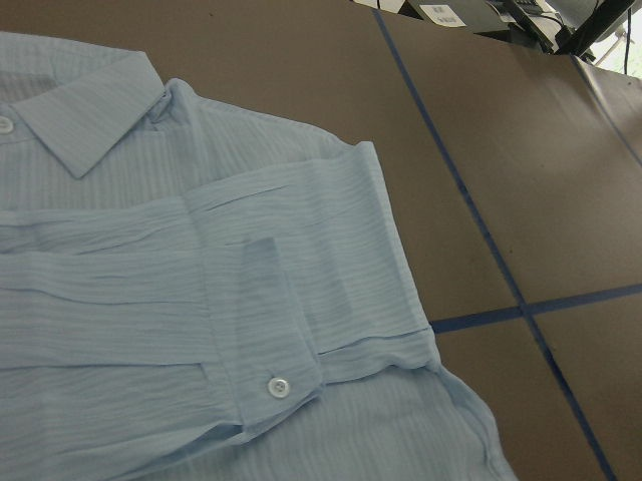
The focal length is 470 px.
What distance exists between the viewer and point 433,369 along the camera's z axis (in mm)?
320

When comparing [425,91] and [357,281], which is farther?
[425,91]

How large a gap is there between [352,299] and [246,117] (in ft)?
0.565

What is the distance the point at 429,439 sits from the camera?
0.964 feet

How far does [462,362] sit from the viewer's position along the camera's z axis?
1.097 feet

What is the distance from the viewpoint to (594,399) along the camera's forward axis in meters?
0.363

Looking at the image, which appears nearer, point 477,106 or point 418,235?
point 418,235

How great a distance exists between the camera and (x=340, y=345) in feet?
0.993

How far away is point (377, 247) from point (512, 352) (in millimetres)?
131

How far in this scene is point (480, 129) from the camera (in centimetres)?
49.6

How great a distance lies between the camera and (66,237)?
0.273 m

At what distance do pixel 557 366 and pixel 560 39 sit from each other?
0.580 m

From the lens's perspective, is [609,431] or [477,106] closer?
[609,431]

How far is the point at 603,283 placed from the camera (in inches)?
17.34

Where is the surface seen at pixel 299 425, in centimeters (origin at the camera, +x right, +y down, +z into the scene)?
(-1.3, 10.5, 26.9)

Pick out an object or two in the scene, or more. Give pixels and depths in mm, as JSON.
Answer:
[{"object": "cuff", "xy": [278, 385], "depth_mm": 275}]

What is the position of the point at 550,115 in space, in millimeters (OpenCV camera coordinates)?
(279, -156, 569)

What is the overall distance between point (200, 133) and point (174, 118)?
2.2cm
